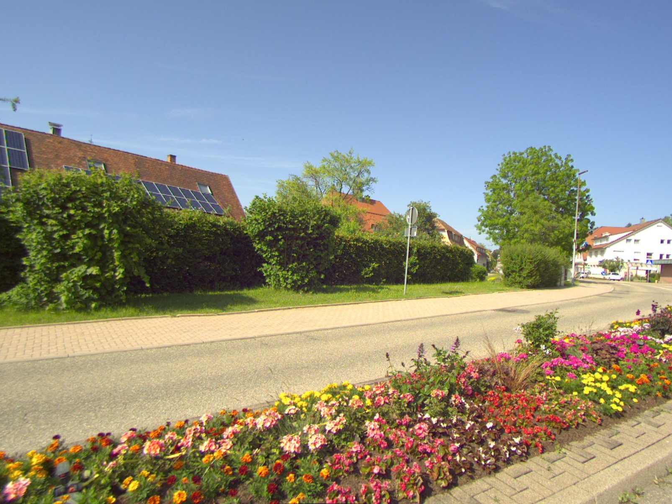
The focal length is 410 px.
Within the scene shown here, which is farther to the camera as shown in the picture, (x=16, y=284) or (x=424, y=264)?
(x=424, y=264)

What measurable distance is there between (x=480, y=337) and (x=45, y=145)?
100 ft

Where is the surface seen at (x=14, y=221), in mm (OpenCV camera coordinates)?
(-6679, -602, 8410)

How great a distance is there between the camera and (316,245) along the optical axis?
43.4ft

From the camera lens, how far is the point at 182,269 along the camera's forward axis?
12222 mm

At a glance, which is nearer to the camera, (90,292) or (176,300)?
(90,292)

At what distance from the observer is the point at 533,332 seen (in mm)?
4621

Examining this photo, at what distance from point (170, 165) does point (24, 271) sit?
28.2m

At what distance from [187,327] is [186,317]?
97 centimetres

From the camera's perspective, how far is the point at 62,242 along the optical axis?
831 centimetres

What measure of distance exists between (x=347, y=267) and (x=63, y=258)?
11.1 metres

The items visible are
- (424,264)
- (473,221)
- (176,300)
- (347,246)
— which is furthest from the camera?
(473,221)

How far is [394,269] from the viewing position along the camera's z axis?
2014cm

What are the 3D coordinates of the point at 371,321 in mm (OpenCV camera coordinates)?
(813, 1568, 9632)

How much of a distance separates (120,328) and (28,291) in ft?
8.53

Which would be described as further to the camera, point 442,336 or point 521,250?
point 521,250

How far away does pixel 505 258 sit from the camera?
2118 centimetres

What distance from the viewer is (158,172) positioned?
32.8 m

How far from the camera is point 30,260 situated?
8612 mm

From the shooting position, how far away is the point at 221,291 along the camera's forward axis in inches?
482

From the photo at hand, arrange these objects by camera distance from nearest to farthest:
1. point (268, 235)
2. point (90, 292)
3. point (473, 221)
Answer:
point (90, 292) < point (268, 235) < point (473, 221)

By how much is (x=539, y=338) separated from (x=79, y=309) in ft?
27.7

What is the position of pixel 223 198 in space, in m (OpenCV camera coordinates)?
(-10.01, -4.54, 36.40)
